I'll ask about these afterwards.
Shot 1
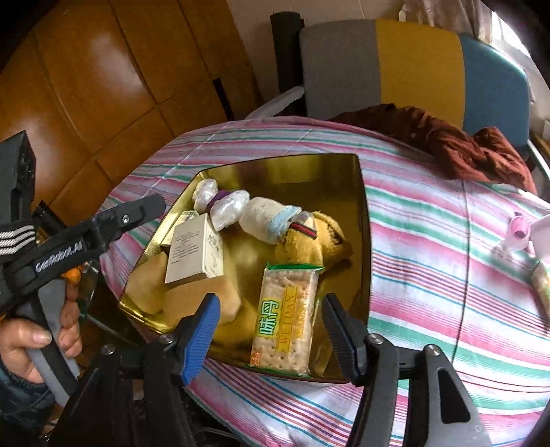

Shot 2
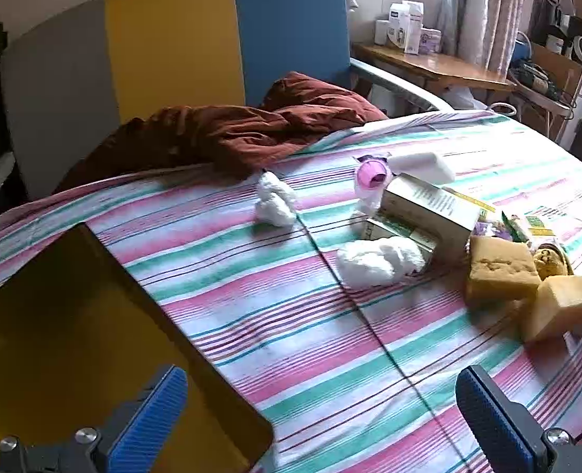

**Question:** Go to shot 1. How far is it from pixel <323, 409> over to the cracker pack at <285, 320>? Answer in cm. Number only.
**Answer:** 9.5

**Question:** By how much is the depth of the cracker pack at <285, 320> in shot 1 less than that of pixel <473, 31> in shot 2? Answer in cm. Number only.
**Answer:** 100.8

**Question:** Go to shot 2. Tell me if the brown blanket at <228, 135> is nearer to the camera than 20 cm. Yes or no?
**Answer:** No

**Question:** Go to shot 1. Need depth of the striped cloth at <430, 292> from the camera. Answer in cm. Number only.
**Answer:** 17.3

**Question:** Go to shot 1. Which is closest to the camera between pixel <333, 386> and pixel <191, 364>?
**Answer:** pixel <191, 364>

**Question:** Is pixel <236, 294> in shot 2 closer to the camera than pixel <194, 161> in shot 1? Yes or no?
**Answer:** Yes

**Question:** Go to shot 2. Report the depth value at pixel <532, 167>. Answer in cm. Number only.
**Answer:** 48.4

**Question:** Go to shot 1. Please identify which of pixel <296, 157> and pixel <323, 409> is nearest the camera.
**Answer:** pixel <323, 409>

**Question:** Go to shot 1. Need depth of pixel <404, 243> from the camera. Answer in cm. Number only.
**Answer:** 21.8

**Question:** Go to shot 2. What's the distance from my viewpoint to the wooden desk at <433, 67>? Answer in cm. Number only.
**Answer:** 95.9

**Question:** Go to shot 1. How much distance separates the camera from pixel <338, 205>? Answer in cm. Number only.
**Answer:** 28.0

